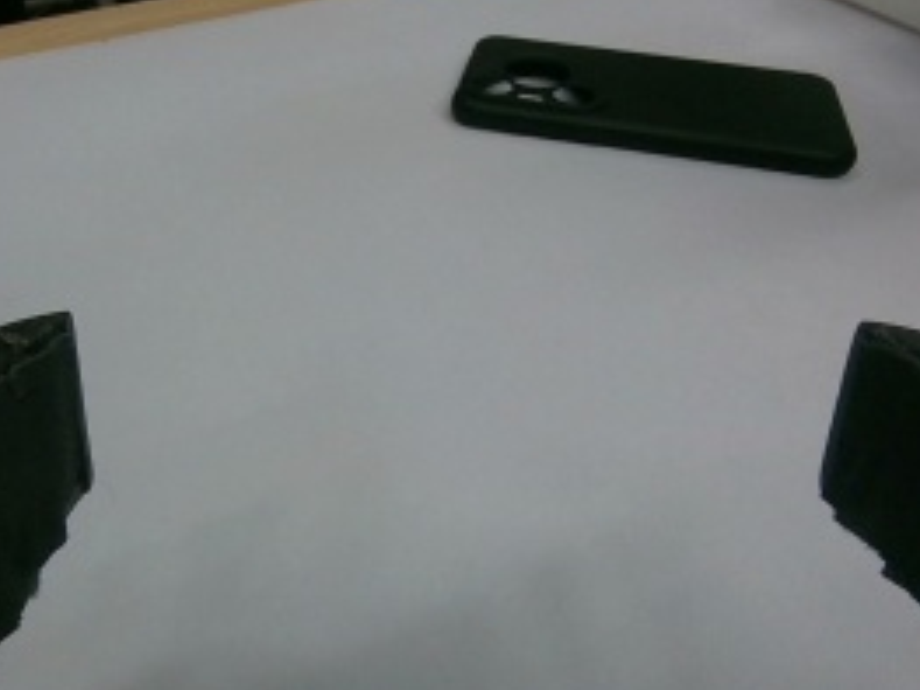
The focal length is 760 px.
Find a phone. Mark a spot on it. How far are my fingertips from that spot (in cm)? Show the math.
Where the fingertips would meet: at (449, 370), depth ≈ 11.4 cm
Phone: at (722, 113), depth ≈ 31.7 cm
Forward = object depth - fingertip depth = 31.7 - 11.4 = 20.3 cm
Right of the fingertips ≈ 13.2 cm
Down from the fingertips ≈ -9.4 cm
Total distance = √(forward² + right² + down²) = √(20.3² + 13.2² + (-9.4)²) = 26.0 cm
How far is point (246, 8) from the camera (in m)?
0.47
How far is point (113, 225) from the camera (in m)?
0.27
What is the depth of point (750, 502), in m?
0.19
